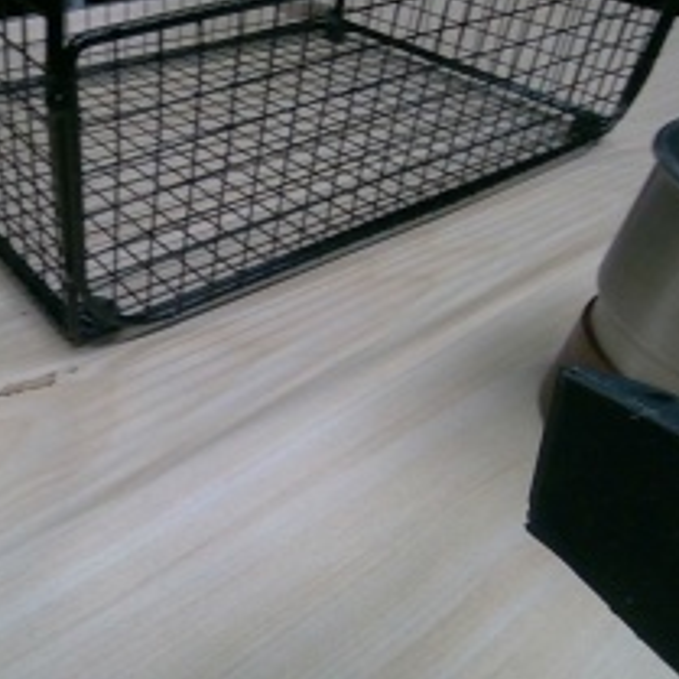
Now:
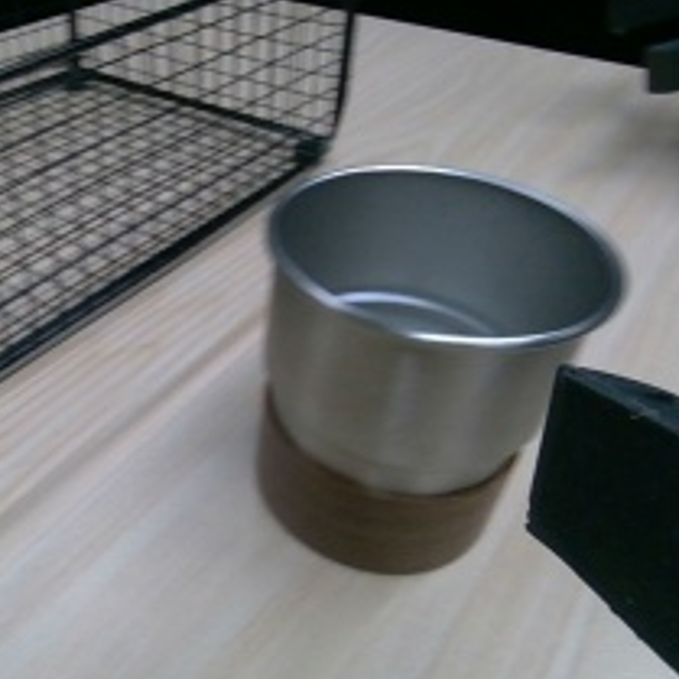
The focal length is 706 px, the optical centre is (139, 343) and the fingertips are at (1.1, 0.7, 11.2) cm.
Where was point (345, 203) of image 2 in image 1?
out of view
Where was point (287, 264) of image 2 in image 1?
out of view
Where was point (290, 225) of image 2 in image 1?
out of view
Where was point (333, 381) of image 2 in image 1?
out of view
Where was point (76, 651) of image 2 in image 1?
[368, 518]
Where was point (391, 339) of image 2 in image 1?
out of view
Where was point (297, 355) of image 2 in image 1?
[663, 268]
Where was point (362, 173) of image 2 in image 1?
out of view
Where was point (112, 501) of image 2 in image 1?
[397, 402]
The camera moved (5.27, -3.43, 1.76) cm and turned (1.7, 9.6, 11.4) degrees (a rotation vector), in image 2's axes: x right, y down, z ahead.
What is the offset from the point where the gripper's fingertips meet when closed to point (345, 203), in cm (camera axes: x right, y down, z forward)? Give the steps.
Same point in image 1: out of view, so can't triangulate
Estimated depth ≈ 19.4 cm
Right of the camera = (x - centre x) * depth / focal length = (345 - 139) * 19.4 / 706 = 5.7 cm
Down from the camera = (y - centre y) * depth / focal length = (203 - 343) * 19.4 / 706 = -3.8 cm
Offset = (right, down, depth) - fingertips = (5.7, -3.8, 19.4) - (1.1, 0.7, 11.2) = (4.6, -4.5, 8.2) cm
If I closed now, would that point be between the fingertips? no
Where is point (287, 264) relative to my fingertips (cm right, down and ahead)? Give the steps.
Same point in image 1: out of view, so can't triangulate
Estimated depth ≈ 15.2 cm
Right of the camera = (x - centre x) * depth / focal length = (287 - 139) * 15.2 / 706 = 3.2 cm
Down from the camera = (y - centre y) * depth / focal length = (264 - 343) * 15.2 / 706 = -1.7 cm
Offset = (right, down, depth) - fingertips = (3.2, -1.7, 15.2) - (1.1, 0.7, 11.2) = (2.1, -2.4, 4.0) cm
If I closed now, would that point be between the fingertips? no
